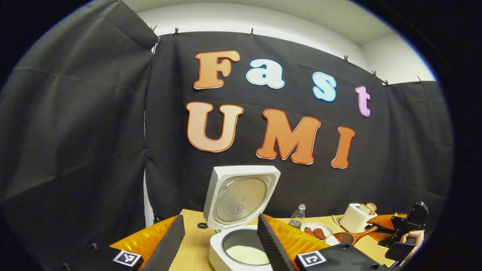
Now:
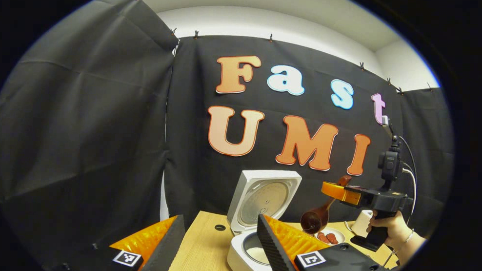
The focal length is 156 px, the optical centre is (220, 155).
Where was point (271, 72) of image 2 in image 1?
[250, 67]
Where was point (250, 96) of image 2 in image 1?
[228, 91]
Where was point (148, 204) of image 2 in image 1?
[131, 203]
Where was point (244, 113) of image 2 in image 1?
[222, 108]
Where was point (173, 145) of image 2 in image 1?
[153, 143]
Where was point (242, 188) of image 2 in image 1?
[214, 185]
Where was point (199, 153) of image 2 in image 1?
[179, 150]
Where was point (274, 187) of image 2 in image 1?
[250, 183]
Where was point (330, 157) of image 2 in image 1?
[313, 150]
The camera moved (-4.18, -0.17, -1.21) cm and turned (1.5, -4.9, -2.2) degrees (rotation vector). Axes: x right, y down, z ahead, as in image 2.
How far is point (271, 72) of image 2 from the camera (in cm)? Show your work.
Match in image 1: (250, 67)
Lens distortion: too large to triangulate
Estimated depth ≈ 78.8 cm
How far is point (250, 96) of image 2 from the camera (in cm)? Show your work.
Match in image 1: (228, 91)
Lens distortion: too large to triangulate
Estimated depth ≈ 83.3 cm
